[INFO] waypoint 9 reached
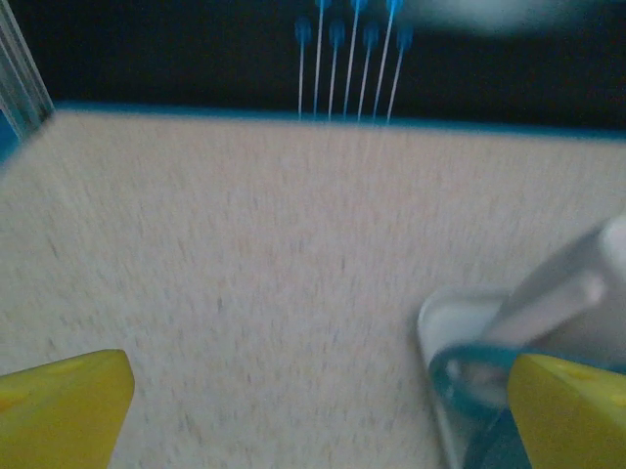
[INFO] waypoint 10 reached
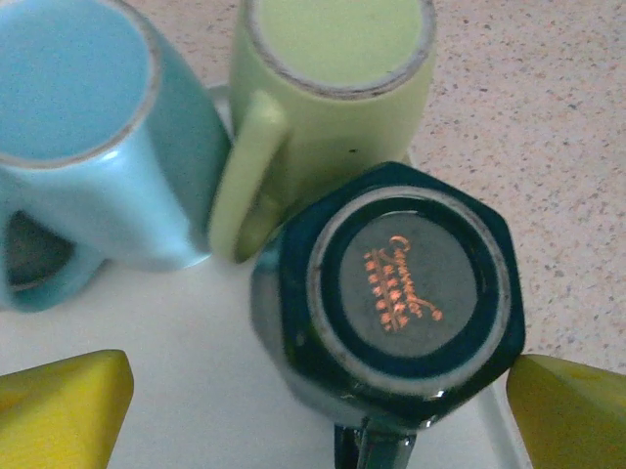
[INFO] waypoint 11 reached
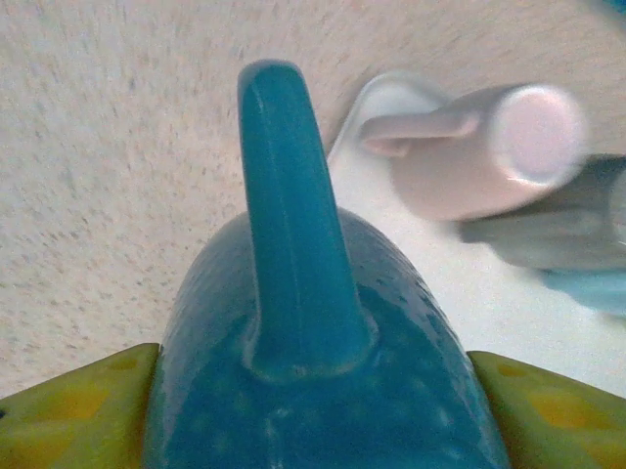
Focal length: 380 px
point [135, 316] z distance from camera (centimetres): 25.6
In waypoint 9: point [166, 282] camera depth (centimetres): 26.6
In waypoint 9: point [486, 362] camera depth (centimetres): 17.4
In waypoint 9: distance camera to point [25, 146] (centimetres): 37.4
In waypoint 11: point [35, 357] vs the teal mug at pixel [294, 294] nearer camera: teal mug at pixel [294, 294]
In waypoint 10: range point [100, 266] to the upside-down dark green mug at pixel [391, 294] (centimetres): 16.2
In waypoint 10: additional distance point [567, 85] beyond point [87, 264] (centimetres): 6.7
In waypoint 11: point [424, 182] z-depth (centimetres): 24.6
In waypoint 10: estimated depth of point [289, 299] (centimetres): 8.5
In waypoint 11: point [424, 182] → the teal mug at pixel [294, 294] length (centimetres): 20.9
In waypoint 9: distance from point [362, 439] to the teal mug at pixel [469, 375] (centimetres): 6.6
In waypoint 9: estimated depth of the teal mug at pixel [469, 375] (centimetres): 19.2
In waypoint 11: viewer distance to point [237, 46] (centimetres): 26.9
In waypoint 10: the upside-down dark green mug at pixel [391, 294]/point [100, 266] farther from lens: point [100, 266]
